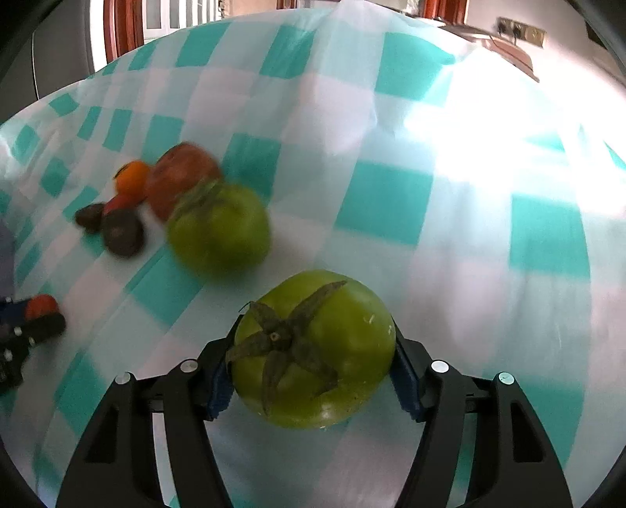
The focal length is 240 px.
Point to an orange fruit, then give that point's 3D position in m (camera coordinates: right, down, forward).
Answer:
[130,181], at (-0.170, -0.073, 0.168)

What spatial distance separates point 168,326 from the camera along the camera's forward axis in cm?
12.3

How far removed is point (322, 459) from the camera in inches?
3.38

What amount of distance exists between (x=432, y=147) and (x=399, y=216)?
6.2 centimetres

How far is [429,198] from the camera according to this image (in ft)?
0.426

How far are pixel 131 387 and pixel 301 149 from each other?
0.576ft

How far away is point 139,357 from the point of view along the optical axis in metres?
0.108

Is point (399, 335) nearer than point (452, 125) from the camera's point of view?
Yes

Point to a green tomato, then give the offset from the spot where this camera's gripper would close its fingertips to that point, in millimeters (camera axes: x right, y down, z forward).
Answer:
(313, 351), offset (-1, -9, -61)

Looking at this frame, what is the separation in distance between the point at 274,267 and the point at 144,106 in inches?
9.87

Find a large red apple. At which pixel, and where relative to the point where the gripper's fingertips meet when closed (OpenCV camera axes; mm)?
(181, 174), offset (-93, -96, 13)

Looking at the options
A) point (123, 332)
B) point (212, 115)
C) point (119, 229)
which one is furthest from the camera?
point (212, 115)

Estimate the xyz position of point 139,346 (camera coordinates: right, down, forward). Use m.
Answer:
(-0.106, 0.053, 0.112)

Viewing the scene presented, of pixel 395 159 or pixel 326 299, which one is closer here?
pixel 326 299

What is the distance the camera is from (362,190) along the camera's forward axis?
6.00 inches

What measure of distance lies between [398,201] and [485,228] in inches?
2.19

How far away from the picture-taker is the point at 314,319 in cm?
7.4

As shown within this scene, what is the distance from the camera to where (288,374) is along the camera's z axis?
2.63 inches

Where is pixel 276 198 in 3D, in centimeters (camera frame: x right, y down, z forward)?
(-2.9, -4.8, 18.1)

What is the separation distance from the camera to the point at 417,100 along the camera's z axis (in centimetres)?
13.3
